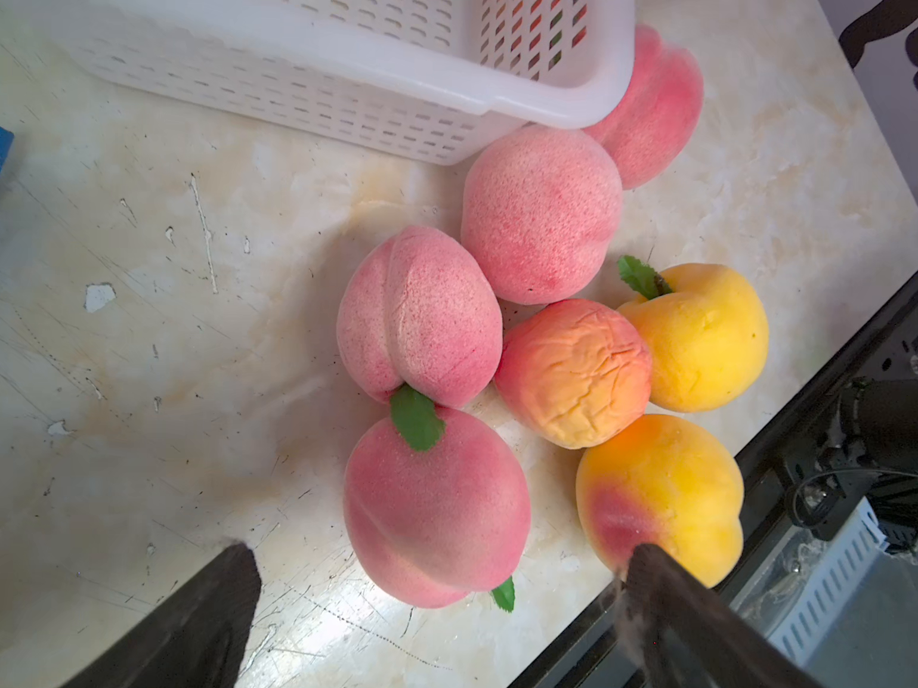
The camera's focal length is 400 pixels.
Operator: Side offset from my fingertips to the green leaf at column 419, row 423? [centimeters] Format: JSON Positive means right.
Robot: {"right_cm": -0.7}
Operator: What two moves in the plane normal to the approach direction would put the TCP in line with the fuzzy pink round peach at column 542, row 207? [centimeters] Format: JSON Positive means right and down.
Robot: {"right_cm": 4.6, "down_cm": -5.9}
Operator: How far does the hand need to go straight ahead to be even with the white basket at column 411, row 78? [centimeters] Format: JSON
Robot: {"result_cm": 8.5}
Operator: Which way and how far, horizontally and vertically, to line the fingers up with the white basket at column 411, row 78? [centimeters] Format: JSON Positive means right and down.
Robot: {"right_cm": -0.8, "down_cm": -10.1}
Operator: The green leaf at column 419, row 423 — depth? [centimeters] Format: JSON
Robot: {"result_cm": 14.7}
Operator: What is the forward (approach-axis) distance from the jaw tips to the fuzzy pink round peach at column 542, row 207? [centimeters] Format: JSON
Robot: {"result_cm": 11.7}
